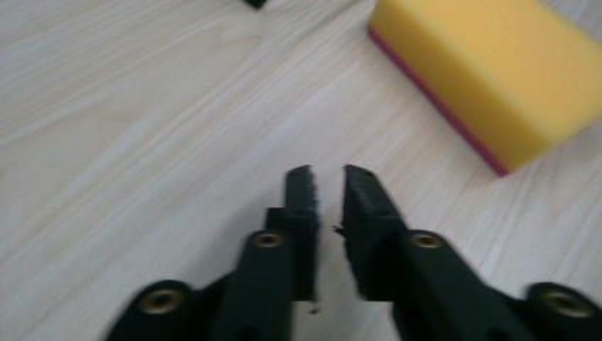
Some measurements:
(1) what's the real distance point (50,202) to the sponge near (490,71)
I need it in mm. Just the number.
Solution: 194
(2) From this vantage point, how far off is the sponge near (490,71) (mm)? Just the number.
Solution: 136
(3) Say which is nearer to the lens: point (415,40) or point (50,202).
Solution: point (50,202)
(4) What's the camera's distance to point (293,137) (mm)? Just the number.
Solution: 146
(5) Is the separation between point (547,127) and the camera under 50 millimeters? Return a boolean.
Solution: False
(6) what depth is point (537,135) at
I need it in mm. Just the number.
Solution: 126
